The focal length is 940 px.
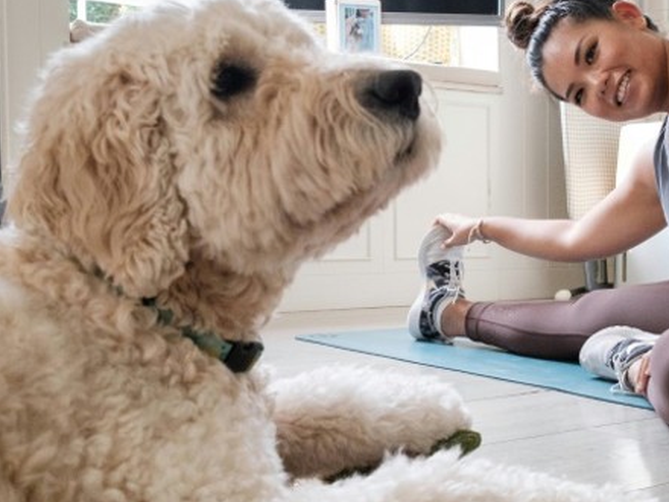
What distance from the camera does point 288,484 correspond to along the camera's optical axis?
1.22 meters

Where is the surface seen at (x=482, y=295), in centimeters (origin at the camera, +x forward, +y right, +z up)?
(477, 76, -23)

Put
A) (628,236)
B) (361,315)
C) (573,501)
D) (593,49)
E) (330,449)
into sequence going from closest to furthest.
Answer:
(573,501) < (330,449) < (593,49) < (628,236) < (361,315)

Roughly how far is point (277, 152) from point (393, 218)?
11.2ft

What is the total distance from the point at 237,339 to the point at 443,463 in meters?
0.29

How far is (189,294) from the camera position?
3.53 feet

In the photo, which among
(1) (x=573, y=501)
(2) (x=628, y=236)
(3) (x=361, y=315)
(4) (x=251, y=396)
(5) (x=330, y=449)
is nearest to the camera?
(1) (x=573, y=501)

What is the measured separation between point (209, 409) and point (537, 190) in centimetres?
420

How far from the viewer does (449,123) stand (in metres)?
4.63

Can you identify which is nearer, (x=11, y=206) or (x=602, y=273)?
(x=11, y=206)

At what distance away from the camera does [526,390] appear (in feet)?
7.18

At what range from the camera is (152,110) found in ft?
3.40

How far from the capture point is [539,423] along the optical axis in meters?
1.83

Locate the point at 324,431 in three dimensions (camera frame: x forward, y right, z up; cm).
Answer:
(133, -1, -25)

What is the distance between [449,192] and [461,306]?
1.66 metres

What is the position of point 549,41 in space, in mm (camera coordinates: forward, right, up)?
(2156, 504, 490)

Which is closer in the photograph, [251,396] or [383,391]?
[251,396]

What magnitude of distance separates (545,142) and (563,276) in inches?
29.6

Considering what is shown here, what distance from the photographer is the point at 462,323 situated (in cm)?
299

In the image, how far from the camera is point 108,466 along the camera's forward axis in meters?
0.93

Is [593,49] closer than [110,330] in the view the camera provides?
No

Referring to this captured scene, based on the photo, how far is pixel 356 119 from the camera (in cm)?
102

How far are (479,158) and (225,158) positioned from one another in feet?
12.5
